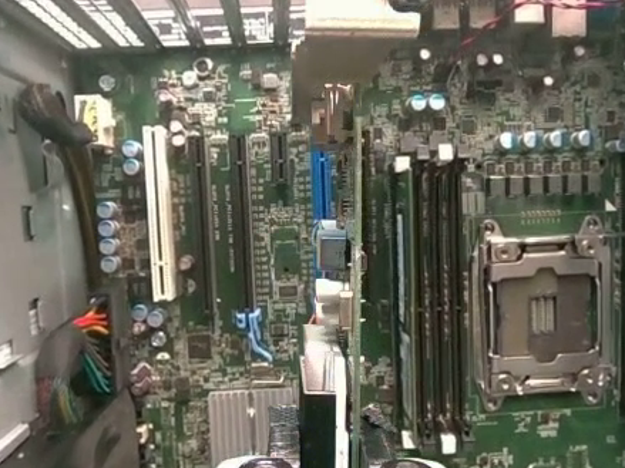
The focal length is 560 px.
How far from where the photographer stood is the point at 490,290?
29.2 cm

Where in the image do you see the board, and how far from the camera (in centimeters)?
(274,273), 29.0 centimeters

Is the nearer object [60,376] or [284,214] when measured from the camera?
[60,376]

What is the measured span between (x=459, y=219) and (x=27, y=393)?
0.212m

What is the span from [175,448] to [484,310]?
17.7 cm

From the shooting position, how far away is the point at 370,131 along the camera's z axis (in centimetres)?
29.0

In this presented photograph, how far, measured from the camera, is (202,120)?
28.5cm

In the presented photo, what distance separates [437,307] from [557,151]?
0.339ft

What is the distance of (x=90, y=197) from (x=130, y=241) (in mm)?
29

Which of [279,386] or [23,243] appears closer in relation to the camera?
[23,243]

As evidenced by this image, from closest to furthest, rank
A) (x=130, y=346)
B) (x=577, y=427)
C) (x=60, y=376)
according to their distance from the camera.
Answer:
(x=60, y=376) < (x=130, y=346) < (x=577, y=427)

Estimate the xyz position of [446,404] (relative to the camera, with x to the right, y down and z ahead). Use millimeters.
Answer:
(71, 91, 295)

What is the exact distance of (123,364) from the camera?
0.899 ft

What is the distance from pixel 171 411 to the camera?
29.0 centimetres

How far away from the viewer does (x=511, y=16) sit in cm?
26.8

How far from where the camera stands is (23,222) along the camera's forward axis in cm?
22.1

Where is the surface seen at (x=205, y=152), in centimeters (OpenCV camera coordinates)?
(-5.3, -4.0, 28.1)

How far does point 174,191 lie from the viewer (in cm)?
28.4
